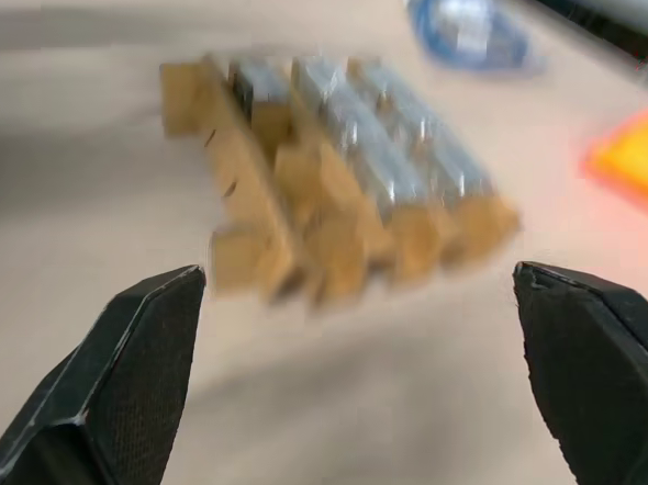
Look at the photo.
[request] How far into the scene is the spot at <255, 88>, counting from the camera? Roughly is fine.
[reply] approximately 10 inches
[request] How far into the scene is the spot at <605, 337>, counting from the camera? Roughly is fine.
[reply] approximately 3 inches
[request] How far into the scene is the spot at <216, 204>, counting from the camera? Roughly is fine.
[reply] approximately 11 inches
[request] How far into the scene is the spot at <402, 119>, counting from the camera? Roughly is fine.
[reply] approximately 11 inches
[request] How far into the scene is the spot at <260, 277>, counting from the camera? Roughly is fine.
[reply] approximately 8 inches
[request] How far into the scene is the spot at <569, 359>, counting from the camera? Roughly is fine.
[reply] approximately 3 inches
